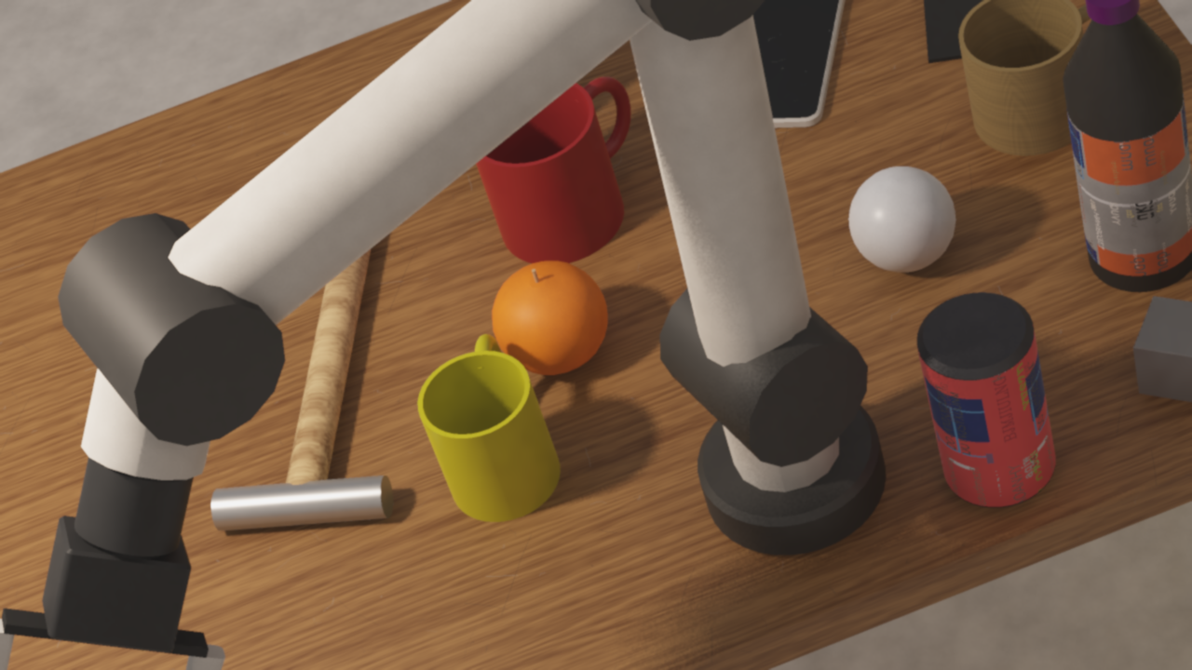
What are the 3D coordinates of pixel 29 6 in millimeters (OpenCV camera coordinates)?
(-647, -376, 3289)

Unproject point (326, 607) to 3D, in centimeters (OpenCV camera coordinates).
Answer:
(-16.4, 16.5, 174.6)

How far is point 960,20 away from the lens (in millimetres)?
1971

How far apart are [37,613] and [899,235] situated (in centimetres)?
59.3

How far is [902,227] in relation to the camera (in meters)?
1.78

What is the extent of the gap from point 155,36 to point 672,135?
180.4 centimetres

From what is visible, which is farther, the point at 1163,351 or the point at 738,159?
the point at 1163,351

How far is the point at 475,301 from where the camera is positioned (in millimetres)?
1896

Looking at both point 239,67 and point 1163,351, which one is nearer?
point 1163,351

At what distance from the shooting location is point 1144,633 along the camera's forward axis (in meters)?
2.36

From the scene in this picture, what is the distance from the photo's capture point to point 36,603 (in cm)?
180.1

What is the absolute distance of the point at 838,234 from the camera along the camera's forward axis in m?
1.86

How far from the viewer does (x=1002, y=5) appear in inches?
73.88

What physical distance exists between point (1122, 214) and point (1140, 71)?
106 millimetres

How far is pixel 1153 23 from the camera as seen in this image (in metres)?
1.93

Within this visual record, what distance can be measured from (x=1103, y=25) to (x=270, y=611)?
0.61 metres
